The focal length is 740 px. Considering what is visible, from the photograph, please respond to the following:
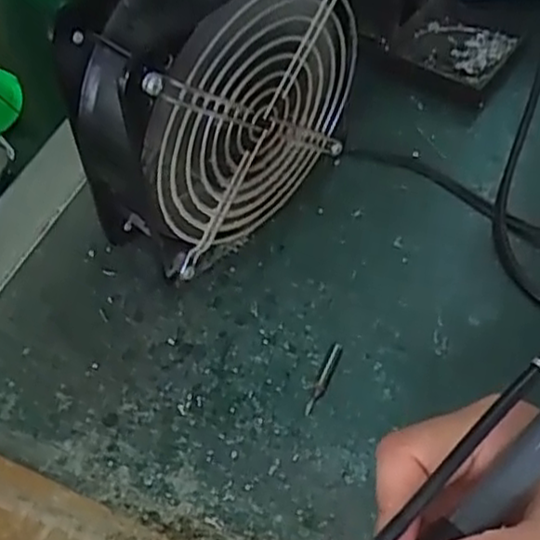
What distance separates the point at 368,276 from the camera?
39.4cm

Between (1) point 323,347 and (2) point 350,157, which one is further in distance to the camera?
(2) point 350,157

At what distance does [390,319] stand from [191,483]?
130 mm

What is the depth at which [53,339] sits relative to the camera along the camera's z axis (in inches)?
14.47

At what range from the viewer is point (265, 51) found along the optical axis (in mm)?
322

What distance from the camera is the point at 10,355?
0.362 m

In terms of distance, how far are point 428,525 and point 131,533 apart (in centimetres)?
13.4

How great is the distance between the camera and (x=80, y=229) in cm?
40.4

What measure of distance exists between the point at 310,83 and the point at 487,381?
166mm

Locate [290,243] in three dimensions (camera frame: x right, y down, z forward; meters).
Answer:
(0.011, -0.014, 0.403)

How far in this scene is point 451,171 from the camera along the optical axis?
430 mm

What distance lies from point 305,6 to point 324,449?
194 mm

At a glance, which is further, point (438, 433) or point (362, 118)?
point (362, 118)

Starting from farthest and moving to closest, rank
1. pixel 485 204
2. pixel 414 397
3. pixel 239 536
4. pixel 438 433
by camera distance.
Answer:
pixel 485 204 → pixel 414 397 → pixel 239 536 → pixel 438 433

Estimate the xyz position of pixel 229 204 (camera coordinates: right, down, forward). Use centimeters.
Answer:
(-2.0, -3.2, 36.7)

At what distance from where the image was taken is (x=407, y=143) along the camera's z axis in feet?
1.439

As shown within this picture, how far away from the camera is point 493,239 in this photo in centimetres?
41.0

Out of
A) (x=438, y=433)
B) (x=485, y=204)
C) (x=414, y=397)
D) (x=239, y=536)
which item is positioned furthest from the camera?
(x=485, y=204)

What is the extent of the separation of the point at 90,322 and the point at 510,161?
24.4cm

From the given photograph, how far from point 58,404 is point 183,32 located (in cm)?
18.1

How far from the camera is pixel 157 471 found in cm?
33.2

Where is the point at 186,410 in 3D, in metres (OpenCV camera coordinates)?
(-0.040, 0.067, 0.350)
